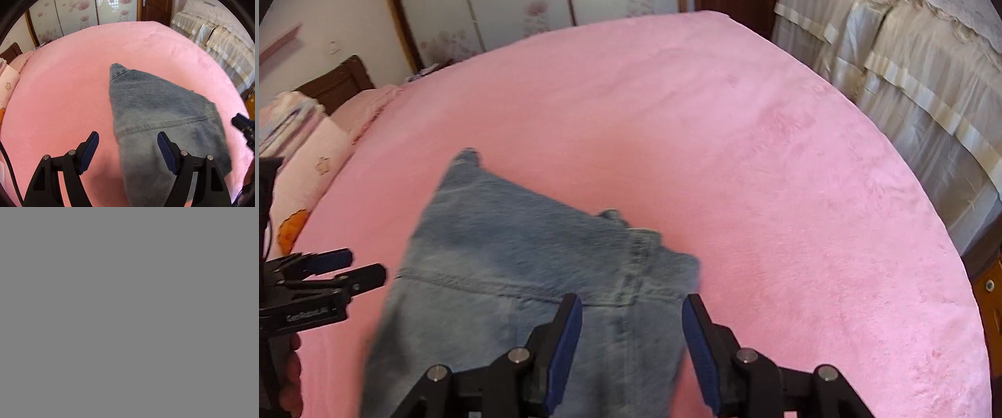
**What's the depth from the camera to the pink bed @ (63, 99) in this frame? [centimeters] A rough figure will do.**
30 cm.

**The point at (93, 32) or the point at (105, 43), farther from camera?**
The point at (93, 32).

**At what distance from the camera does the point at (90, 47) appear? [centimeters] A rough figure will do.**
51 cm.

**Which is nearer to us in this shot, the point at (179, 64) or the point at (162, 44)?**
The point at (179, 64).

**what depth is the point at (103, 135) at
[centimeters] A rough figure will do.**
23 cm.

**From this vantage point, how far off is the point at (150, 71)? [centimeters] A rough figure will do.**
34 cm.

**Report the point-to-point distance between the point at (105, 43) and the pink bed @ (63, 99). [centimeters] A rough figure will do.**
45 cm.

